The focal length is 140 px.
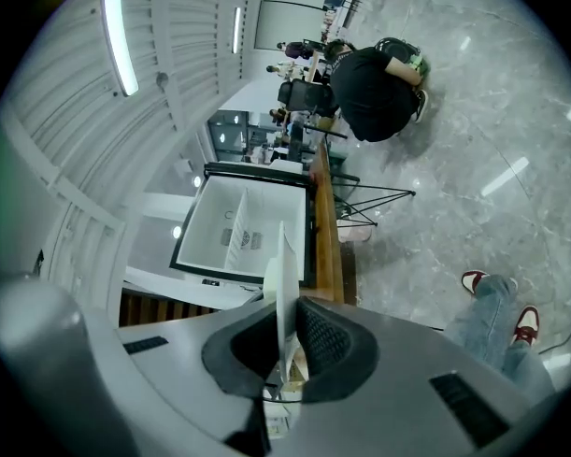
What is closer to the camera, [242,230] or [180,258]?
[180,258]

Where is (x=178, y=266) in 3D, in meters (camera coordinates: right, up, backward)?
(-0.392, -0.140, -0.441)

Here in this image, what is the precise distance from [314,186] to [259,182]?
0.261 m

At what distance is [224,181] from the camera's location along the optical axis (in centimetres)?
62.9

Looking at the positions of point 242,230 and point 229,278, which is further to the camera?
point 242,230

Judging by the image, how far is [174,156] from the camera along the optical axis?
1962mm

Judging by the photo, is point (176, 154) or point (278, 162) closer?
point (278, 162)

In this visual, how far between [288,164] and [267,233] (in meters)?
0.370

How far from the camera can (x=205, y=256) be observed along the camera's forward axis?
583 millimetres

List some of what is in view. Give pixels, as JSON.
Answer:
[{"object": "plate", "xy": [281, 260]}]

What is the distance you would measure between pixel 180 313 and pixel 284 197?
2.770 m

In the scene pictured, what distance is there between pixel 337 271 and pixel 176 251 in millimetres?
566

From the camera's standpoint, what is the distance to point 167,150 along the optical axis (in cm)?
181.3

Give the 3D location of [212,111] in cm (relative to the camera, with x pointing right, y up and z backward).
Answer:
(-178.4, 279.1, -261.1)

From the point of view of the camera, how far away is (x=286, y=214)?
2.523ft

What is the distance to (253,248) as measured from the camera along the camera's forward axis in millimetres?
712

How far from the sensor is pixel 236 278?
46.8 centimetres

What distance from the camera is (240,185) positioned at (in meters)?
0.644
